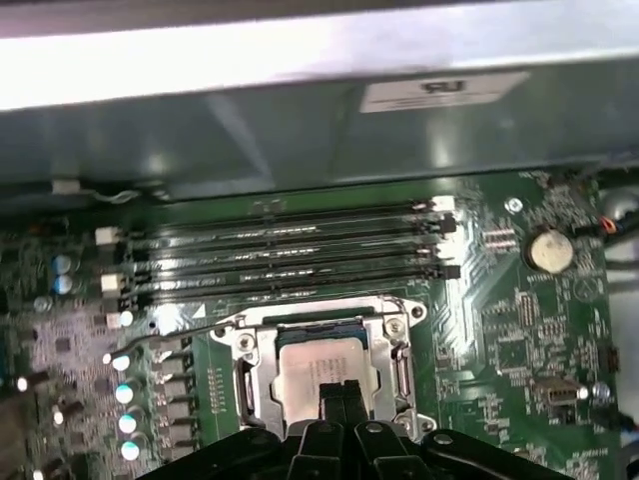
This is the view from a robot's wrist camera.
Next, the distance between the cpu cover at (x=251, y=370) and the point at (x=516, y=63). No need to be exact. 17 cm
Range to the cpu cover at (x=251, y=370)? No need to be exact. 18 cm
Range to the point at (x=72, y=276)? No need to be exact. 18 cm
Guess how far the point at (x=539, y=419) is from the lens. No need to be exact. 19 cm
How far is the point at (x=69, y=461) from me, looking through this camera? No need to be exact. 18 cm
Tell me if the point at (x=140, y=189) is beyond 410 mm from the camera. No
